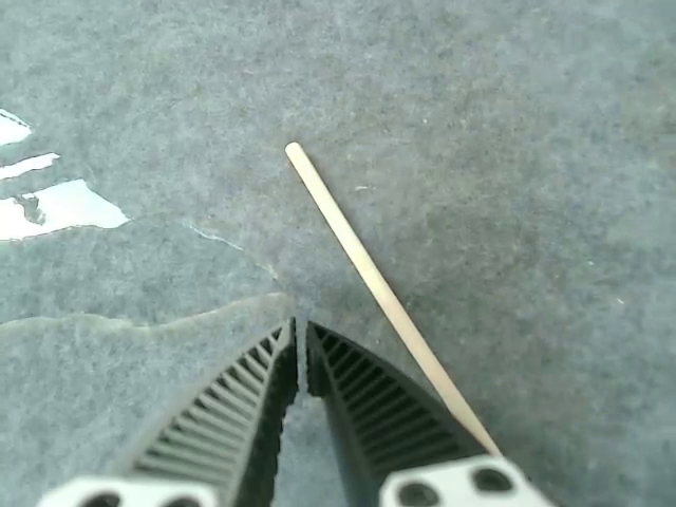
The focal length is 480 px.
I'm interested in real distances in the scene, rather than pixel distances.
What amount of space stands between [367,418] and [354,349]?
0.026m

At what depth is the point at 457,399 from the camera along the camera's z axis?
14.8 centimetres

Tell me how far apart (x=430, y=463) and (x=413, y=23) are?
0.159 m

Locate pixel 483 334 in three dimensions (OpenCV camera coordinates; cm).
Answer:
(4.7, 2.5, 15.3)

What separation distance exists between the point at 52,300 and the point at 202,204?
6.1cm

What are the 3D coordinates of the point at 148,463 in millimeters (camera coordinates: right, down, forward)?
(-31, 35, 80)

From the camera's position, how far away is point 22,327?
16.5cm

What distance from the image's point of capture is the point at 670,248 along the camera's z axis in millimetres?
157

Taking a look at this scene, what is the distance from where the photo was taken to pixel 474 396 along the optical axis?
149 mm

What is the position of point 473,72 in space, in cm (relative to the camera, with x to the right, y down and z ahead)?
(5.0, -6.7, 17.5)

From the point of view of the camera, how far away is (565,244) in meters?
0.158

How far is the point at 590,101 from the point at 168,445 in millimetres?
171

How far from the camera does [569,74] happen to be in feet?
0.564

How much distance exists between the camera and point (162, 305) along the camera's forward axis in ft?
0.536

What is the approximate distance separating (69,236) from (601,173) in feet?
0.612

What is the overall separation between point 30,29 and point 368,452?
0.694 ft

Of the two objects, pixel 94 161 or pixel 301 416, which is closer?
pixel 301 416

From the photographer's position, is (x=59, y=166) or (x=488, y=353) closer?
(x=488, y=353)

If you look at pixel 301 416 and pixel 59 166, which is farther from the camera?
pixel 59 166

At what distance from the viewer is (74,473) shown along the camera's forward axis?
0.151m

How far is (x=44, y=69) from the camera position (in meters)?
0.188
